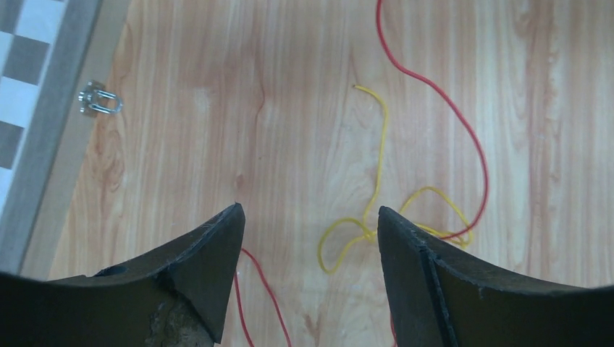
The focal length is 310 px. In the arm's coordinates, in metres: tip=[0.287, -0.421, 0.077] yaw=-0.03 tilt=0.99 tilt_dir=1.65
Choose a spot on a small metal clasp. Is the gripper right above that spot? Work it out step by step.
Small metal clasp: at (97, 101)
Going straight down, the gripper lands at: (325, 210)
Gap right in the picture ≈ -0.169 m
Gap up in the picture ≈ 0.079 m
Picture right, in the arm's axes = (cos(yaw), sin(yaw)) = (cos(-0.03), sin(-0.03)) = (1.000, -0.030)
Picture up, in the arm's axes = (-sin(yaw), cos(yaw)) = (0.030, 1.000)
Move = gap right × picture right + gap up × picture up = -0.169 × (1.000, -0.030) + 0.079 × (0.030, 1.000) = (-0.167, 0.084) m
New position = tip + move = (0.287, -0.421) + (-0.167, 0.084) = (0.120, -0.337) m
Distance to move = √((-0.167)² + 0.084²) = 0.187 m
Lined up (within 0.02 m)? 0.187 ≥ 0.02, so no
